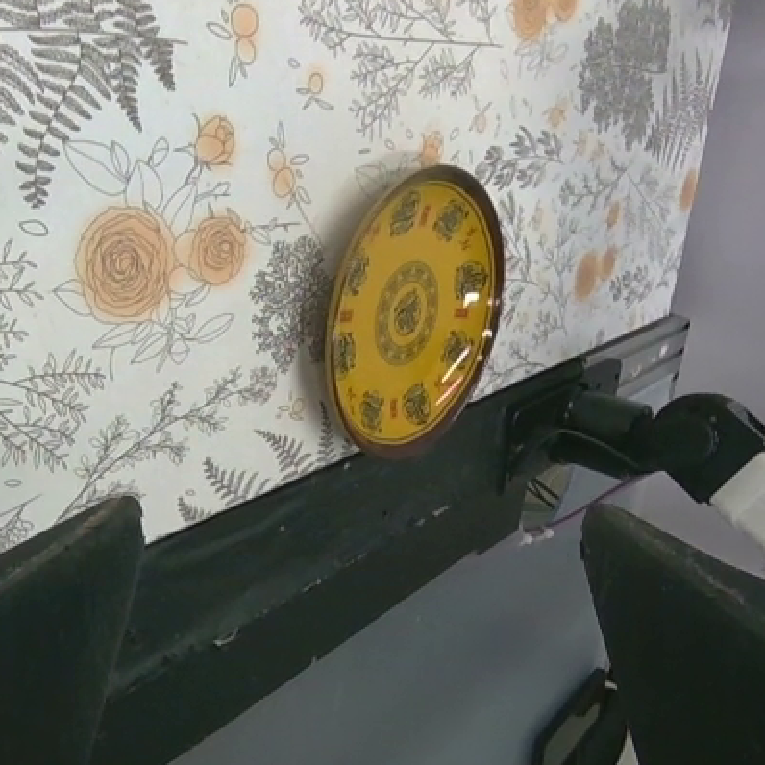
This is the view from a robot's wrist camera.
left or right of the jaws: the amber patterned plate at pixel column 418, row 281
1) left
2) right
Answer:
2)
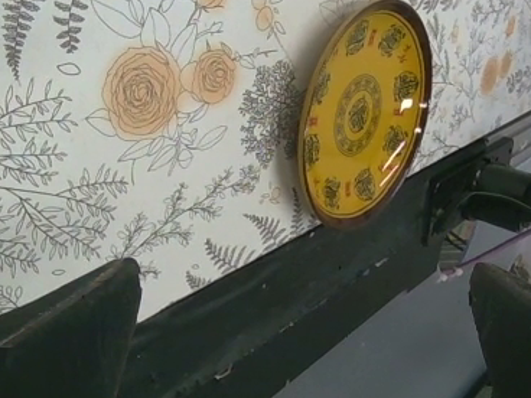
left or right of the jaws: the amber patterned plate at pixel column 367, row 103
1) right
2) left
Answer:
1)
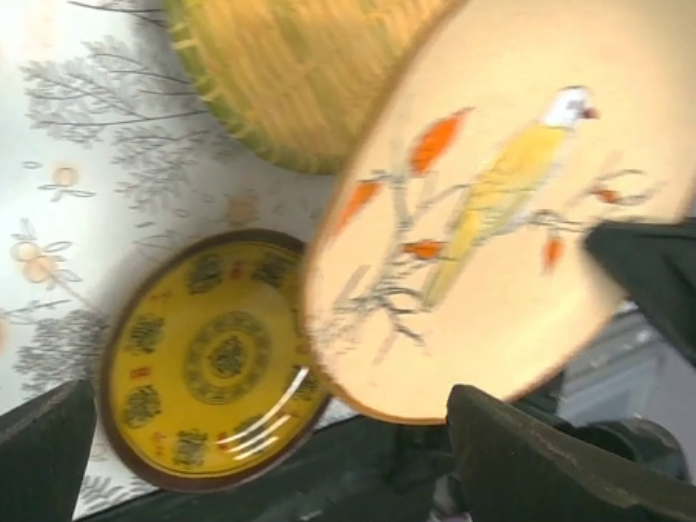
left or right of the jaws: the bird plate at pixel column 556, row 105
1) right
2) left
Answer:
1)
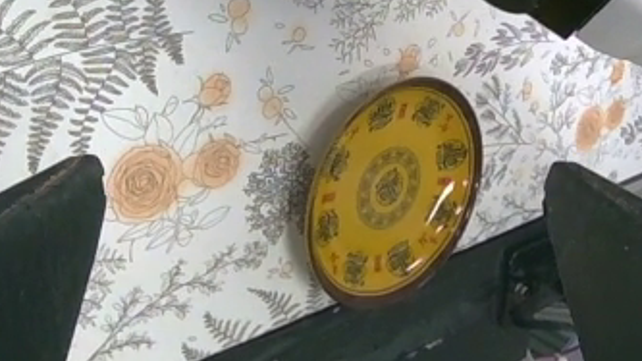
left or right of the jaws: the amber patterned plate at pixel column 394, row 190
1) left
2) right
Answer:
2)
